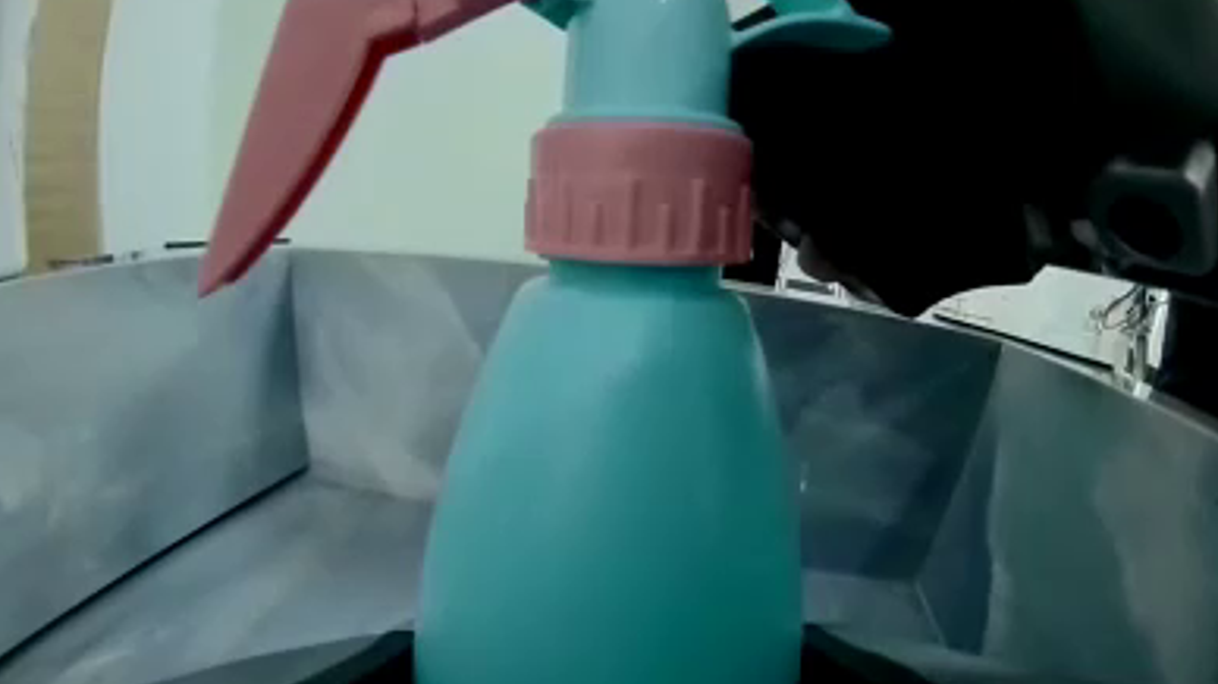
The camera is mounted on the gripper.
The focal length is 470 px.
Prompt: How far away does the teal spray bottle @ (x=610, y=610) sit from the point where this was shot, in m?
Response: The depth is 0.056 meters.

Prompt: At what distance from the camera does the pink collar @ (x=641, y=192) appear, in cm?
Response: Roughly 5.7 centimeters from the viewpoint.

